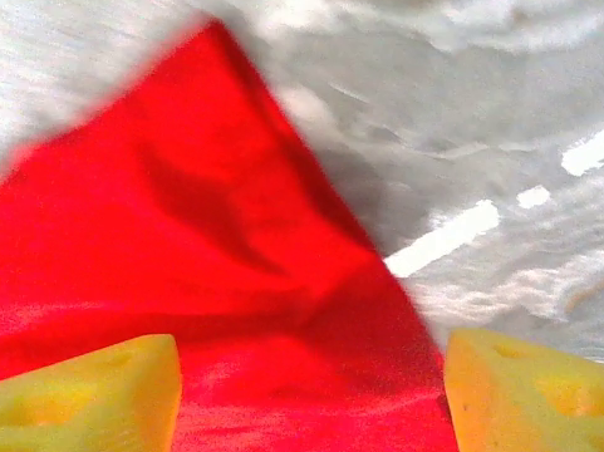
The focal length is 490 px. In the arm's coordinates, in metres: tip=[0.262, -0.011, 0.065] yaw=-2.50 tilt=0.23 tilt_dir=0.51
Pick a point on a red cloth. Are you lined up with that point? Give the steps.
Red cloth: at (181, 214)
Where the gripper would land: (354, 214)
Error right in the image ≈ -0.053 m
Error up in the image ≈ -0.003 m
Image right, in the arm's axes = (cos(yaw), sin(yaw)) = (cos(-2.50), sin(-2.50)) = (-0.801, -0.598)
Image up, in the arm's axes = (-sin(yaw), cos(yaw)) = (0.598, -0.801)
Move = error right × image right + error up × image up = -0.053 × (-0.801, -0.598) + (-0.003) × (0.598, -0.801) = (0.041, 0.034) m
New position = tip + move = (0.262, -0.011) + (0.041, 0.034) = (0.303, 0.023) m
Distance to move = √(0.041² + 0.034²) = 0.053 m
Lined up (within 0.02 m)? 0.053 ≥ 0.02, so no
